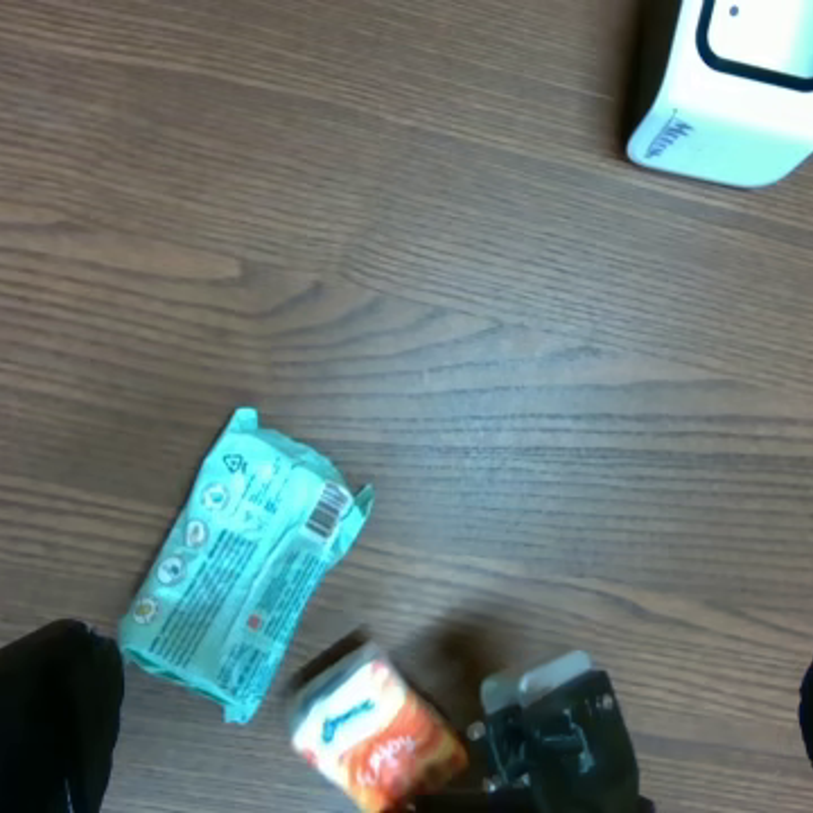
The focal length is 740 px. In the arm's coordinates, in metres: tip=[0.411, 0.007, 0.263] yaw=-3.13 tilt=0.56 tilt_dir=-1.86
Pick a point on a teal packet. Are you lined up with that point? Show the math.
Teal packet: at (274, 516)
Where the gripper would land: (352, 520)
Offset right in the picture ≈ -0.035 m
Offset up in the picture ≈ 0.001 m
Picture right, in the arm's axes = (cos(yaw), sin(yaw)) = (cos(-3.13), sin(-3.13)) = (-1.000, -0.012)
Picture up, in the arm's axes = (-sin(yaw), cos(yaw)) = (0.012, -1.000)
Move = offset right × picture right + offset up × picture up = -0.035 × (-1.000, -0.012) + 0.001 × (0.012, -1.000) = (0.035, -0.001) m
Target = tip + move = (0.411, 0.007) + (0.035, -0.001) = (0.446, 0.006) m
Distance to move = √(0.035² + (-0.001)²) = 0.035 m
Lined up (within 0.02 m)? 0.035 ≥ 0.02, so no
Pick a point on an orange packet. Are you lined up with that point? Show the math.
Orange packet: at (373, 737)
Where the gripper would land: (352, 520)
Offset right in the picture ≈ 0.011 m
Offset up in the picture ≈ -0.096 m
Picture right, in the arm's axes = (cos(yaw), sin(yaw)) = (cos(-3.13), sin(-3.13)) = (-1.000, -0.012)
Picture up, in the arm's axes = (-sin(yaw), cos(yaw)) = (0.012, -1.000)
Move = offset right × picture right + offset up × picture up = 0.011 × (-1.000, -0.012) + (-0.096) × (0.012, -1.000) = (-0.012, 0.096) m
Target = tip + move = (0.411, 0.007) + (-0.012, 0.096) = (0.399, 0.103) m
Distance to move = √((-0.012)² + 0.096²) = 0.097 m
Lined up (within 0.02 m)? 0.097 ≥ 0.02, so no
